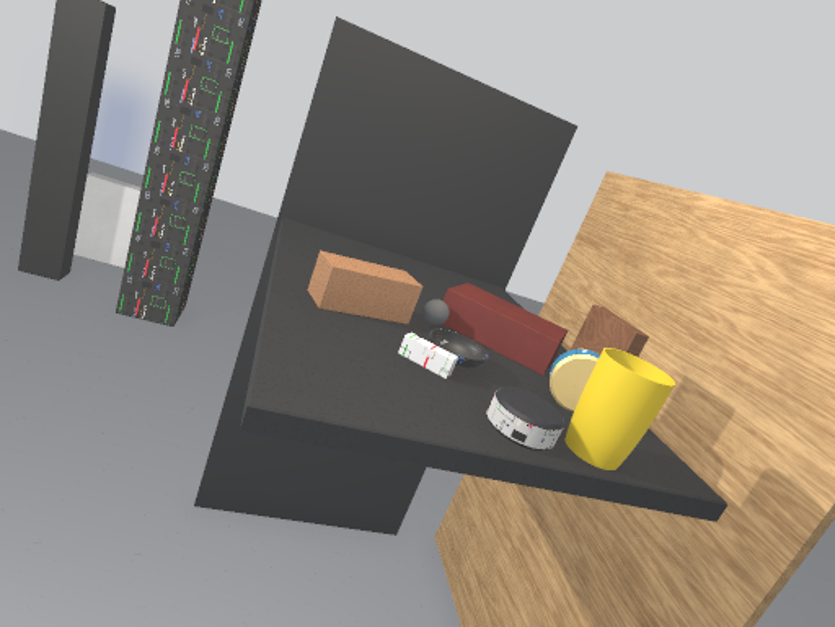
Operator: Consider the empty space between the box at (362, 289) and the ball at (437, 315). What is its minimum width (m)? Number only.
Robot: 0.03
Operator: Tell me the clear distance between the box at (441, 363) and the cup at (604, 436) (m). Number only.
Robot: 0.16
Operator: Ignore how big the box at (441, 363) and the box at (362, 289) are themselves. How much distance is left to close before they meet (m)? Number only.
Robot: 0.10
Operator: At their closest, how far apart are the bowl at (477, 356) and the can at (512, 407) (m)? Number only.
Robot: 0.07
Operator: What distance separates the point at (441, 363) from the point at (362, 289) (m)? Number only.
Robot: 0.17
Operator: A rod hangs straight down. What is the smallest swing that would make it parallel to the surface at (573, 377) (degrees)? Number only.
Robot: 0
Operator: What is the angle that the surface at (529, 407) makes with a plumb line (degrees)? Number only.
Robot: 89
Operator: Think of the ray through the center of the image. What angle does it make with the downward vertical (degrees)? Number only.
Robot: 73
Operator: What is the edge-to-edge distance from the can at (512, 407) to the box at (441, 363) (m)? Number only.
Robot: 0.07
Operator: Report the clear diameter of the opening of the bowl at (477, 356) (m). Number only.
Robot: 0.09
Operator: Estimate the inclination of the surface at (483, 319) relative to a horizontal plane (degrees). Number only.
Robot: 90
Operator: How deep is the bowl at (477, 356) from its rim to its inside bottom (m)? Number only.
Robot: 0.02
